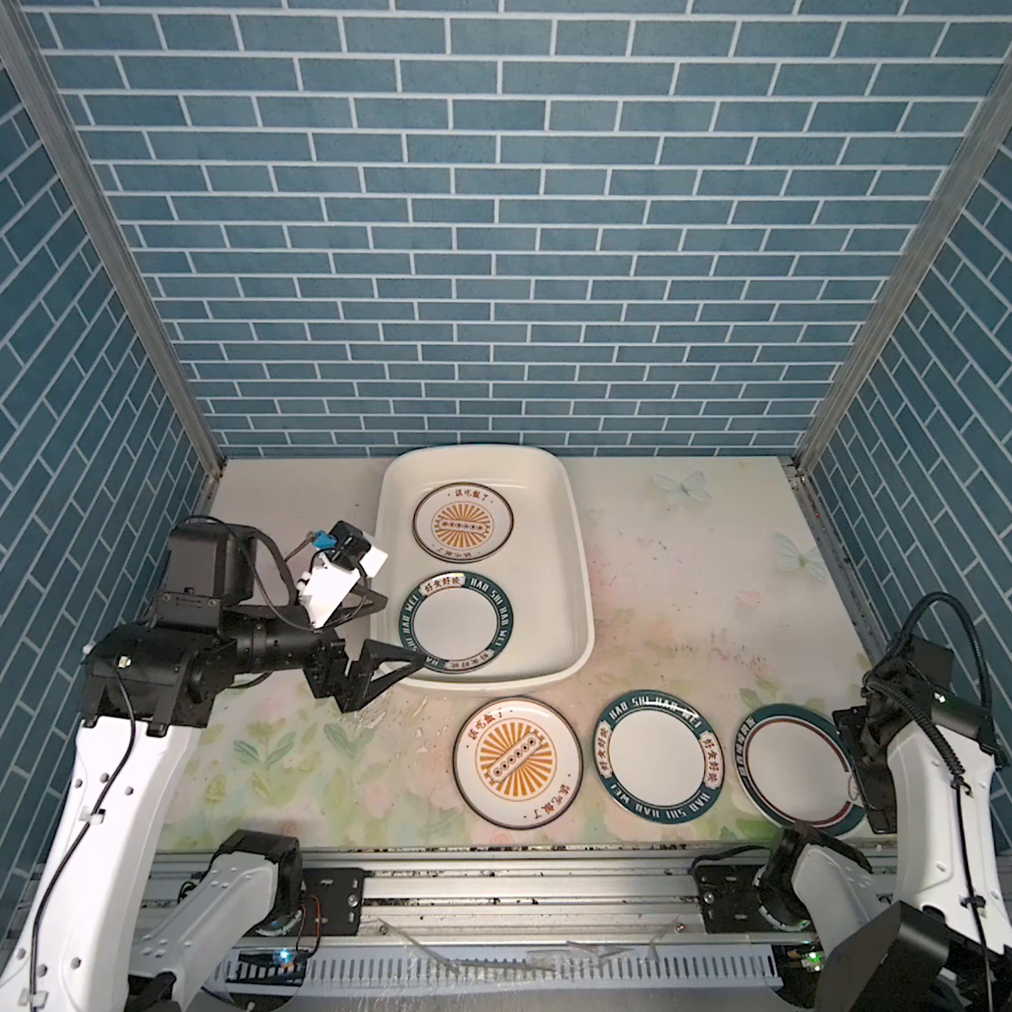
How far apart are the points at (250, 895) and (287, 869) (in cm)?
6.9
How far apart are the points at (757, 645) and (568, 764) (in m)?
0.370
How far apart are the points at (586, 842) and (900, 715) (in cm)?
42.5
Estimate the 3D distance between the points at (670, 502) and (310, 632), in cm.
82.1
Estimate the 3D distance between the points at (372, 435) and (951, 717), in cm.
99.8
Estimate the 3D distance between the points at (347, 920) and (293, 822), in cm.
13.9
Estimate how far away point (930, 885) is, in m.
0.430
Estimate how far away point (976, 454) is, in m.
0.846
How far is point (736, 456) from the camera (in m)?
1.256
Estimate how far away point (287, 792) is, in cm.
84.0
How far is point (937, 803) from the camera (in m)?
0.479
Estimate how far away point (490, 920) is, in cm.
74.4
